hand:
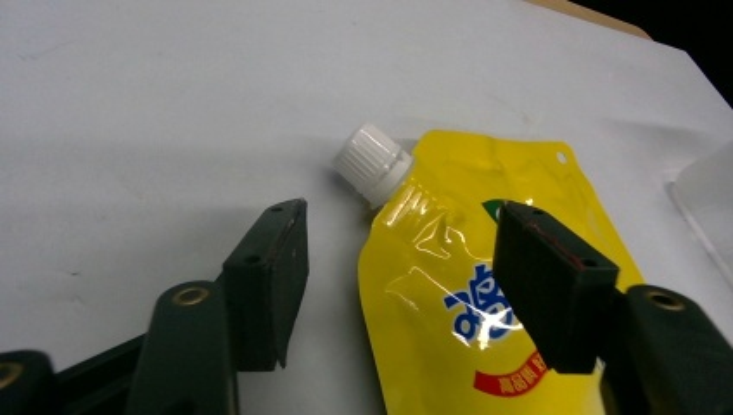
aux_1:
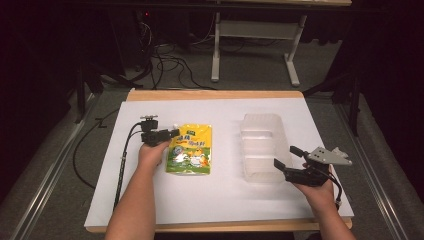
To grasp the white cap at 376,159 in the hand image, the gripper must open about 2.2 centimeters.
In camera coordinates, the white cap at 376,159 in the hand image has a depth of 12.1 centimeters.
